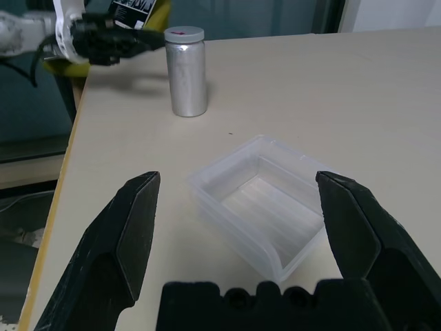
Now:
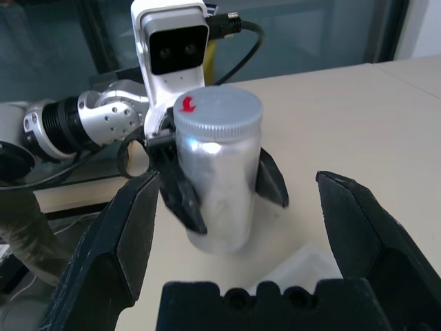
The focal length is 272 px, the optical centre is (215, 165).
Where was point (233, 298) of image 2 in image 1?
on the gripper
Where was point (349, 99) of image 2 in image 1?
[299, 58]
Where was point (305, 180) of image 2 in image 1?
[265, 112]
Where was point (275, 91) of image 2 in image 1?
[232, 51]
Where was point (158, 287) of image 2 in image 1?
hidden
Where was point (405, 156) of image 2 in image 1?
[350, 95]
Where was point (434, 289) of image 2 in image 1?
on the gripper
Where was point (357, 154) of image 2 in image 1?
[310, 94]
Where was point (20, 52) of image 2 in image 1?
out of view
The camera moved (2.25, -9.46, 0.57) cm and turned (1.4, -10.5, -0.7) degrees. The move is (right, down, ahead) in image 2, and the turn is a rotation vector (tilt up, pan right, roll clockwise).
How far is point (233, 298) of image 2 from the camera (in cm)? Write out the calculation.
Same point in image 1: it moves with the camera, so can't triangulate
Estimated depth ≈ 6.1 cm
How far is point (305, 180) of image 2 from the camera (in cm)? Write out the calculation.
Same point in image 1: (265, 112)
Lens distortion: small
With the camera's turn undone = (265, 112) rotated by (-1.4, 10.5, 0.7) degrees = (319, 117)
Parallax in y = 117 - 180 = -63 px
Pixels from centre = 117 - 165 = -48 px
Depth = (focal length · move down - pixels from centre · move ahead) / parallax = (272 · (-9.46) - (-48) · 0.57) / (-63) = (-2573.12 - (-27.36)) / (-63) = -2545.76 / (-63) = 40.4 cm
